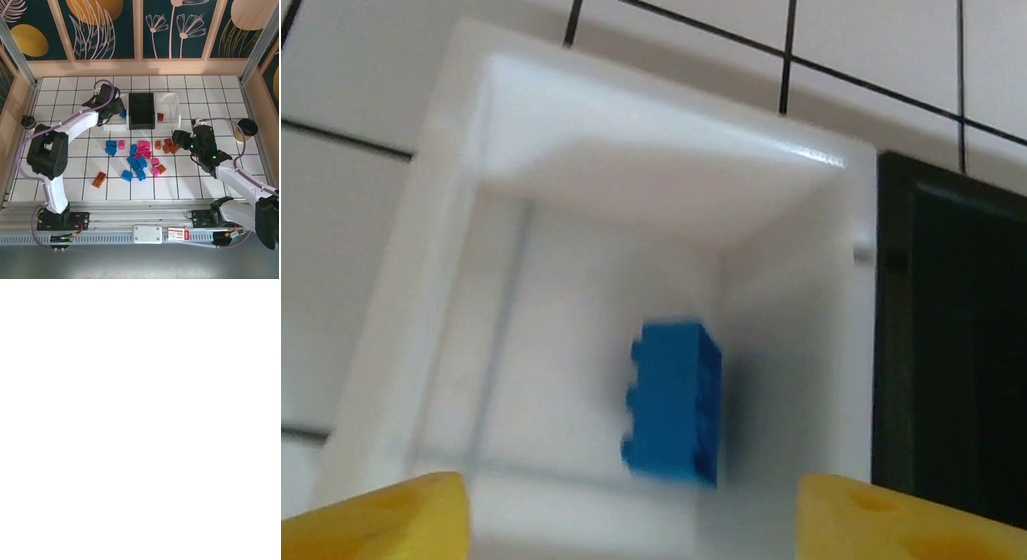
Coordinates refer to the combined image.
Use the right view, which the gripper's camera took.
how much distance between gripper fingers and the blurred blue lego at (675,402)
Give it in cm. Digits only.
8.0
